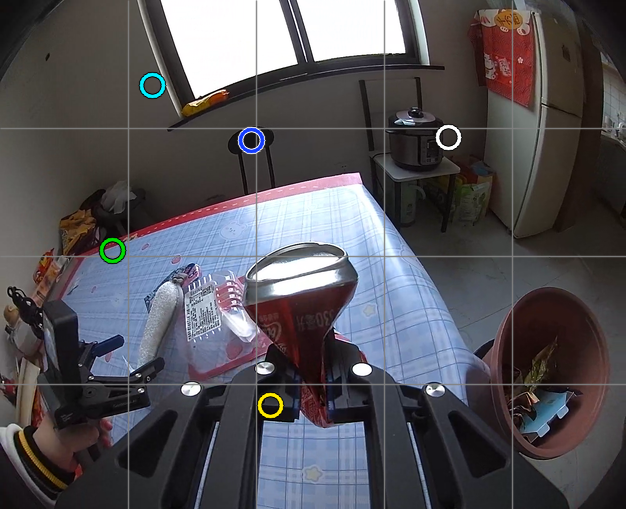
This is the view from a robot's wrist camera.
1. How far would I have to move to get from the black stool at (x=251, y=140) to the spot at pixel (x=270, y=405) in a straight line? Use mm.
roughly 1132 mm
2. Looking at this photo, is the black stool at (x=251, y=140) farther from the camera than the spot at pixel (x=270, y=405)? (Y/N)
Y
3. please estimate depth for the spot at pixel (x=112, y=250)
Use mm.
roughly 593 mm
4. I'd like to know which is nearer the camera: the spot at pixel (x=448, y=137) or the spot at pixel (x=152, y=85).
the spot at pixel (x=152, y=85)
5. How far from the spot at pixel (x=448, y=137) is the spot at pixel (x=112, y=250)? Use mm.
roughly 1811 mm
